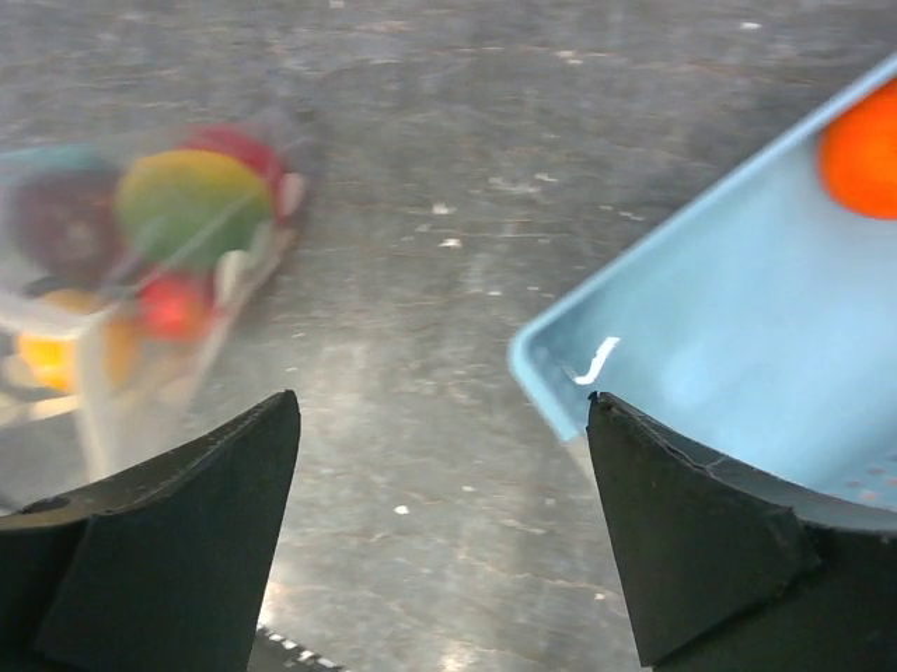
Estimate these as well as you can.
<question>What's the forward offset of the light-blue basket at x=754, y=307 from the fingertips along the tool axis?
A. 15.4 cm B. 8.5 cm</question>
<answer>A</answer>
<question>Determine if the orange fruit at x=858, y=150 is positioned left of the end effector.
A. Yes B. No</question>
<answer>B</answer>
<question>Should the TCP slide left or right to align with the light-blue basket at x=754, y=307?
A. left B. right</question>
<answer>B</answer>
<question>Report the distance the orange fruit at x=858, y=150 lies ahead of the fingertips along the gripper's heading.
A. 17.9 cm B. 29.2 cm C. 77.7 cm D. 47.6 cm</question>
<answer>A</answer>
